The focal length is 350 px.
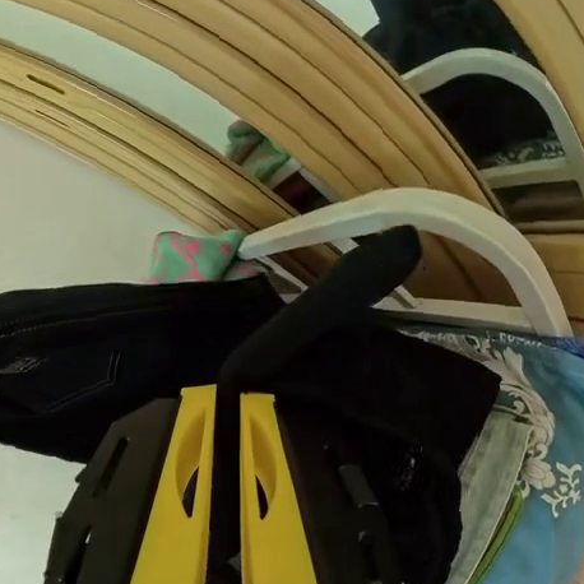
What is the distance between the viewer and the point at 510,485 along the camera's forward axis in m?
0.227

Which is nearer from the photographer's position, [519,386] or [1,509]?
[519,386]

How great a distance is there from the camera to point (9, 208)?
68.2 centimetres

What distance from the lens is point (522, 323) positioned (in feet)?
1.015

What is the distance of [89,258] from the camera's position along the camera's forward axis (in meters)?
0.780

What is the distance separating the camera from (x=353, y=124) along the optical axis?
14.18 inches

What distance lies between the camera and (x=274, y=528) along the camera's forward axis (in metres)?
0.062

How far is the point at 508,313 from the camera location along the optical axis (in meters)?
0.327

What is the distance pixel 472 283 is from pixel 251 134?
1.459 ft

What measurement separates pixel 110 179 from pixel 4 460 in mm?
780

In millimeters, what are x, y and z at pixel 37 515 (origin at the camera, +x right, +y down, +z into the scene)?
(-700, 582, 665)

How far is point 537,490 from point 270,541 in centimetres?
29.1

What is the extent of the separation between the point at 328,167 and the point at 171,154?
259 millimetres

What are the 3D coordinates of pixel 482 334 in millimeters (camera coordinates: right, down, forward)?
(201, 33, 350)

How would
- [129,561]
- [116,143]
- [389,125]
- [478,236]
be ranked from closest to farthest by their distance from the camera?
[129,561] < [478,236] < [389,125] < [116,143]

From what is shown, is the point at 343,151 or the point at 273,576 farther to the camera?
the point at 343,151

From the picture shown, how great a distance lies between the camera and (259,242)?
1.560 feet

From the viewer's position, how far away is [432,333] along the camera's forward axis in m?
0.411

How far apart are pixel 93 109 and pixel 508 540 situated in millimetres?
725

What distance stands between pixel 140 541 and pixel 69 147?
0.837 meters

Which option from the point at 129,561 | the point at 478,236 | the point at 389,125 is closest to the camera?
the point at 129,561

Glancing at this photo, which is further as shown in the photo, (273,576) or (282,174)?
(282,174)

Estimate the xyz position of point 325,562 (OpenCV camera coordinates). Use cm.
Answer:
(0.9, 5.2, 5.6)
